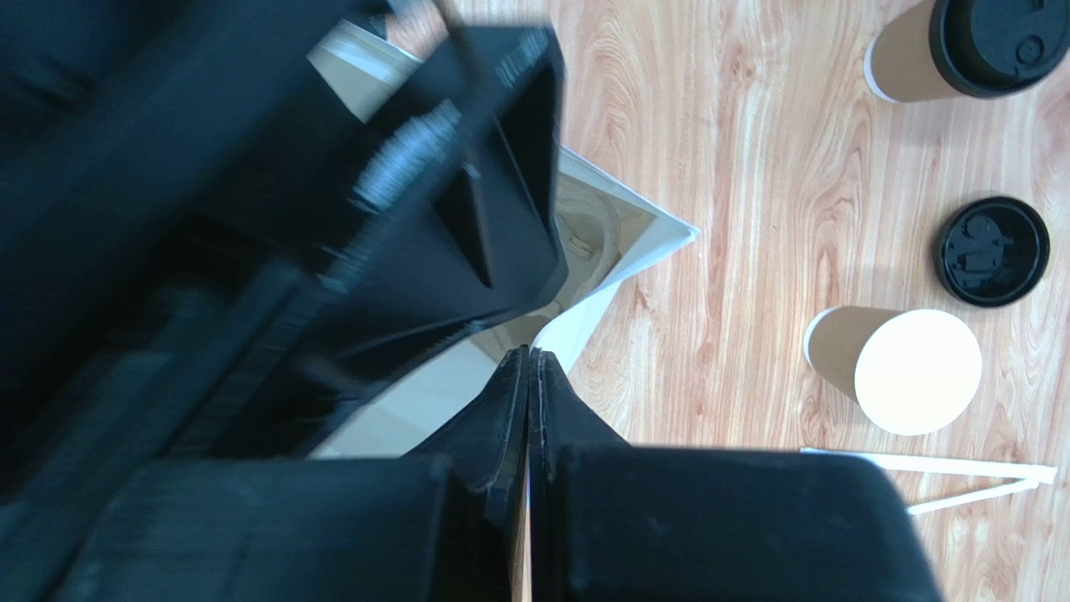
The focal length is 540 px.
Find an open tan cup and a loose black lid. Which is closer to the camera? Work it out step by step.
Open tan cup: pixel (899, 369), depth: about 36.8 cm
Loose black lid: pixel (996, 252), depth: about 44.8 cm
Depths: 36.8 < 44.8
Closer to the camera: open tan cup
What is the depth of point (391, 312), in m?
0.093
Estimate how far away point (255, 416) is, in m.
0.064
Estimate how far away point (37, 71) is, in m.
0.051
